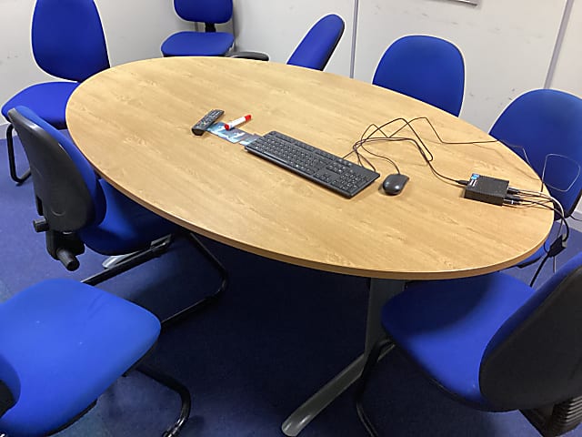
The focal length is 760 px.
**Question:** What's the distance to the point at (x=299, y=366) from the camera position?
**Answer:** Around 260 centimeters.

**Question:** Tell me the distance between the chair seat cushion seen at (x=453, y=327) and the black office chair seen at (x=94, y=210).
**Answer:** About 112 centimeters.

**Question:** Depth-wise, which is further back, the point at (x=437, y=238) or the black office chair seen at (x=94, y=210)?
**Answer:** The black office chair seen at (x=94, y=210), it's more distant.

